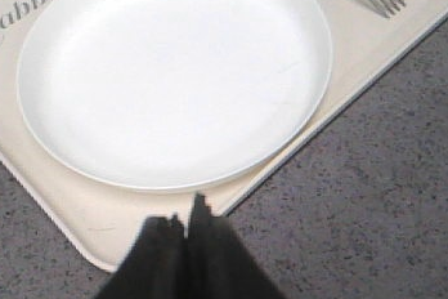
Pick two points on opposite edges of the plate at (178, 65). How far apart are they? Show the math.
Physical size: about 18.1 cm
Edge pixels: (18, 68), (330, 68)
Size in pixels = 330 - 18 = 312 px
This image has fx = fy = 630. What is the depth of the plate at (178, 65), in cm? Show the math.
Depth = focal length * physical size / size in pixels = 630 * 18.1 / 312 = 36.5 cm
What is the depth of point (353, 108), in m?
0.35
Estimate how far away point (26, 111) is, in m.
0.35
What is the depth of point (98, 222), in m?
0.33
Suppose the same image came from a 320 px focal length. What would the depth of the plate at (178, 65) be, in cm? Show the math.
Depth = focal length * physical size / size in pixels = 320 * 18.1 / 312 = 18.6 cm
